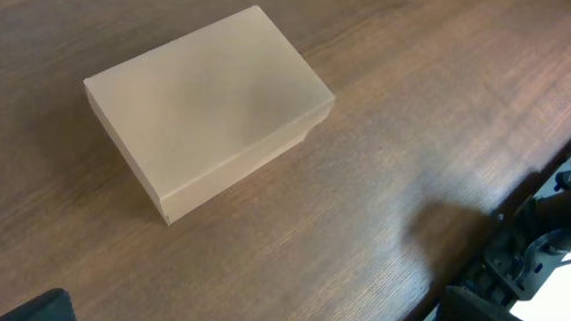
(1) How far from the camera would you say the point at 30,11 is in cm? Format: JSON
Solution: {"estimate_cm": 45.0}
(2) Which is closer to where the photo was taken from, the point at 485,54 or the point at 14,174? Format: JSON
Solution: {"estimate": "point at 14,174"}
(3) Okay, how far behind the point at 330,115 does the point at 359,3 sit in cm? Format: JSON
Solution: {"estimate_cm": 9.4}
(4) What distance is the point at 516,65 from the camera at in cm? Format: JSON
Solution: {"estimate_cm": 60.9}
(5) Work out how far the point at 275,250 is from the camera's viewpoint. Report lengths in cm. Format: JSON
Solution: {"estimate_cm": 40.3}
(6) Measure the point at 516,65 to the point at 359,3, straight line. Report lengths in cm. Format: JSON
Solution: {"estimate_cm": 26.7}
